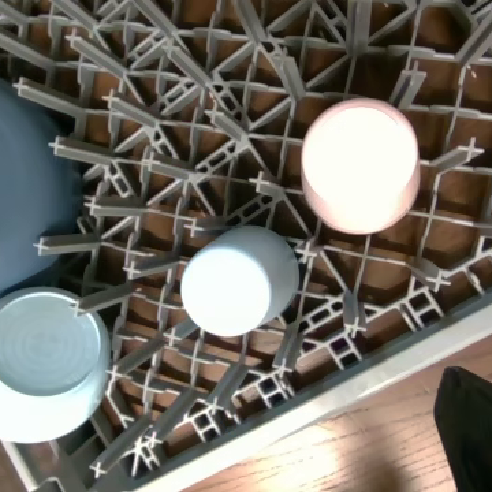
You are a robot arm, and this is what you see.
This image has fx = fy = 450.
Must the end effector translate rightward to align with the pink cup? Return a boolean. True
How far in front of the end effector tip, along its axis, is the pink cup in cm? Approx. 15.1 cm
